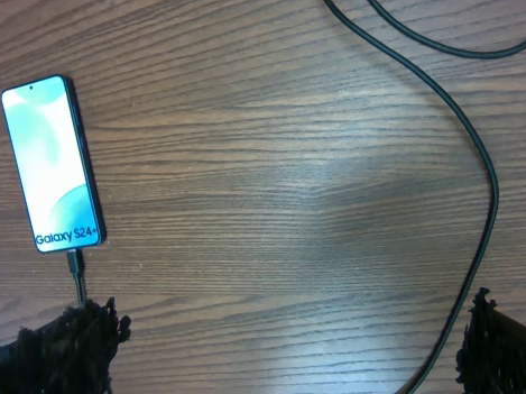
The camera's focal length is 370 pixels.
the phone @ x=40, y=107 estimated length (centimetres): 16
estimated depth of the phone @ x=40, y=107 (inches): 13
